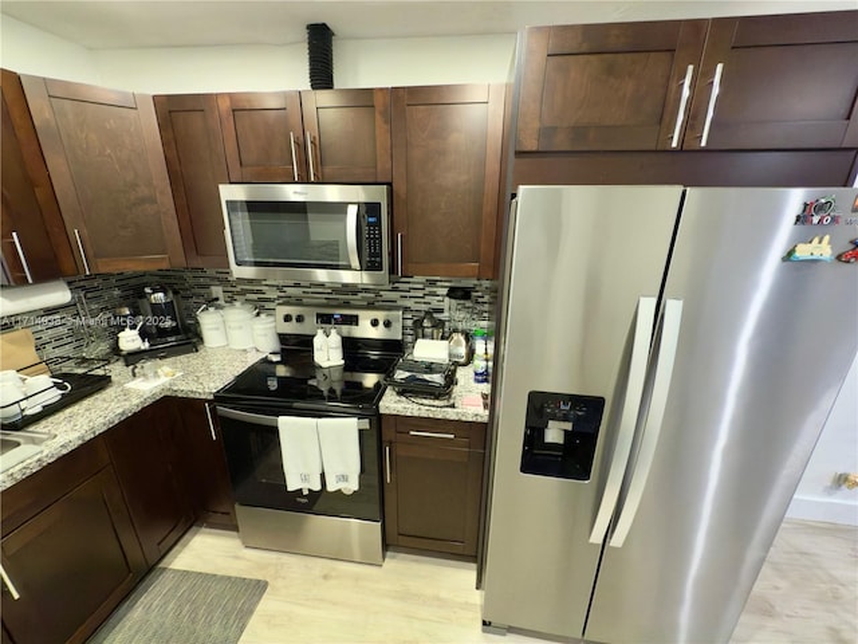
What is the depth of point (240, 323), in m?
1.969
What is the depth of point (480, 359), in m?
1.687
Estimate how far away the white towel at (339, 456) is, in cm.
147.9
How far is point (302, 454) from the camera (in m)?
1.491
